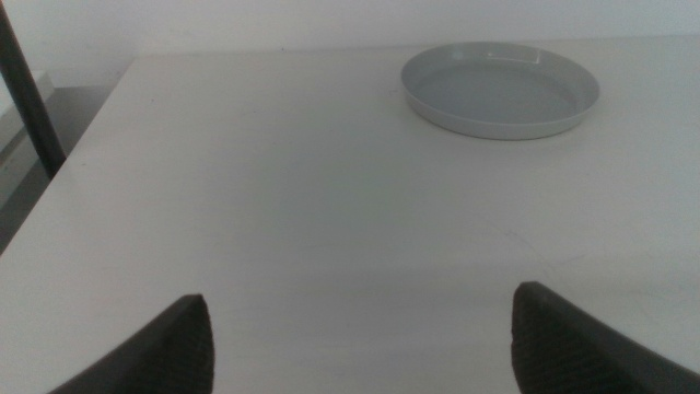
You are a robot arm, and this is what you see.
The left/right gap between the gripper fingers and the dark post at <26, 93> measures 0.245 meters to the left.
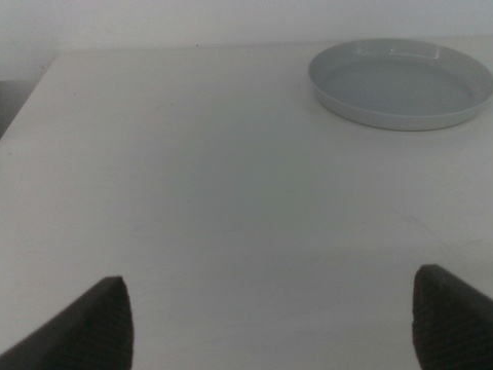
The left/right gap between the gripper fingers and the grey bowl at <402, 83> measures 0.148 meters to the right.
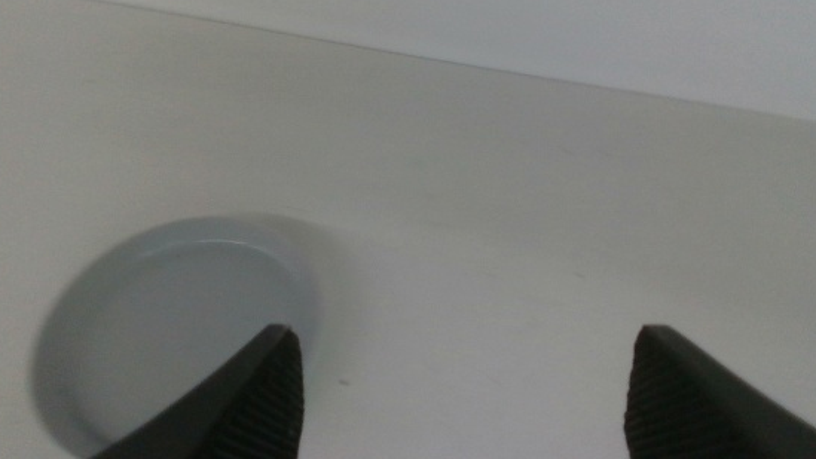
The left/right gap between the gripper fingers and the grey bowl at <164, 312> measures 0.199 meters to the left.
